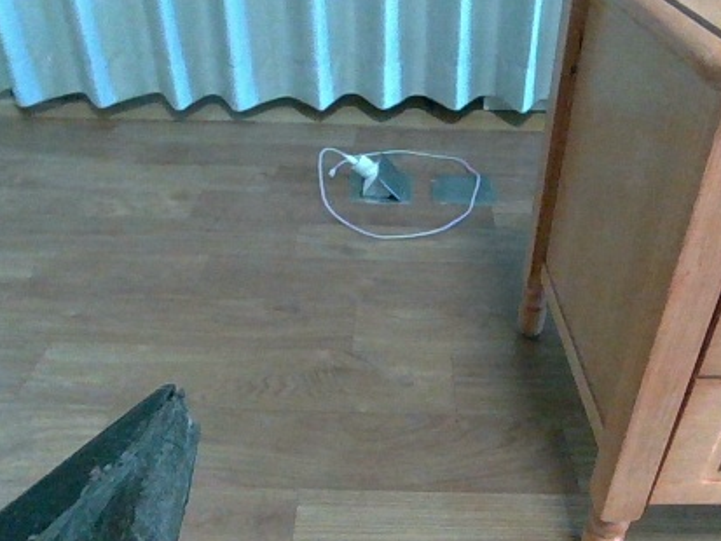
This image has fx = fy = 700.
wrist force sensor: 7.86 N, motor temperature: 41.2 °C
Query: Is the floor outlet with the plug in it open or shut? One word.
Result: Open
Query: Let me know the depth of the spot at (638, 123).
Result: Approx. 0.508m
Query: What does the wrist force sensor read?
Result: It reads 7.86 N
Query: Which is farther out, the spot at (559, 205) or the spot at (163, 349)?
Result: The spot at (163, 349)
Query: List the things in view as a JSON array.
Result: ["curtain", "wooden floor", "white cable with plug", "floor outlets", "wooden desk or cabinet", "dark gripper finger"]
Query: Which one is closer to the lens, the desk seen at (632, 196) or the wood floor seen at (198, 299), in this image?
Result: The desk
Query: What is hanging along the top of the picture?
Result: It is a pale, pleated curtain.
